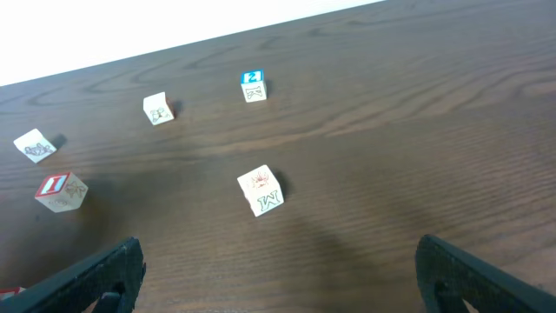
Sorting the image centre and the white block at (36, 147) by x ascending, which comes first, the centre or the object? Answer: the object
If this photo were rotated 90 degrees clockwise, would the white cube at (254, 86) be above or below the white block at (36, 147)? Answer: below
